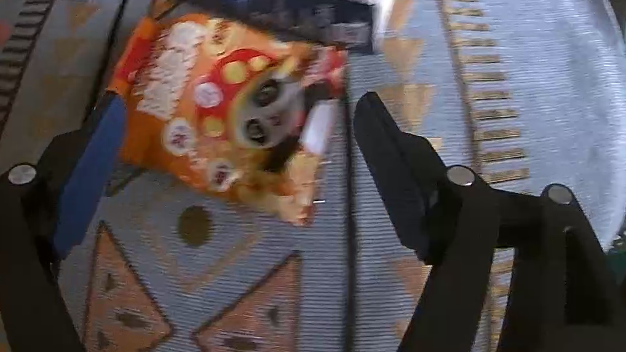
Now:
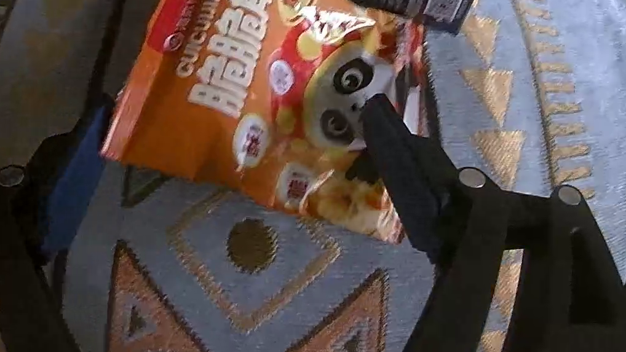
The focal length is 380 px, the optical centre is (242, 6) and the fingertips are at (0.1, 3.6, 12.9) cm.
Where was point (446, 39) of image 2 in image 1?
[367, 60]
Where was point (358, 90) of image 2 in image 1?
[270, 103]
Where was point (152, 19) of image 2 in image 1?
[121, 60]
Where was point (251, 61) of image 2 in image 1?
[180, 83]
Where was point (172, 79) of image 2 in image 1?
[129, 97]
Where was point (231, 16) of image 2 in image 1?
[167, 54]
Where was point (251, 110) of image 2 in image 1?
[179, 116]
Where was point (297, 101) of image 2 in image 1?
[225, 113]
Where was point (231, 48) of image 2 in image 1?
[165, 75]
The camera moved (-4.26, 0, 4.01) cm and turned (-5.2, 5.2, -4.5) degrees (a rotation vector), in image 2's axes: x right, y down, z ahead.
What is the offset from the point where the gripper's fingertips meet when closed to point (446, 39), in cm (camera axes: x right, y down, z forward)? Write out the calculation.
Match in image 1: (367, 60)
Lens distortion: too large to triangulate
Estimated depth ~ 14.4 cm
Right of the camera ~ 8.6 cm
Down from the camera ~ 1.4 cm
Offset = (right, down, depth) - fingertips = (8.6, 1.4, 14.4) - (0.1, 3.6, 12.9) = (8.5, -2.2, 1.5) cm
Between the fingers? no
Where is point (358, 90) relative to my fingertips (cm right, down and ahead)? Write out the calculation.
Match in image 1: (270, 103)
Lens distortion: small
Without the rotation = (270, 103) rotated by (5.2, -5.2, 4.5) degrees = (229, 67)
Parallax in x = 229 - 358 = -129 px
Pixels from centre = 229 - 242 = -13 px
Depth = (focal length * move right - pixels from centre * move ahead) / parallax = (380 * (-4.26) - (-13) * 4.01) / (-129) = (-1618.8 - (-52.13)) / (-129) = -1566.67 / (-129) = 12.1 cm
Right of the camera ~ 3.9 cm
Down from the camera ~ 2.8 cm
Offset = (right, down, depth) - fingertips = (3.9, 2.8, 12.1) - (0.1, 3.6, 12.9) = (3.8, -0.8, -0.8) cm
Between the fingers? maybe
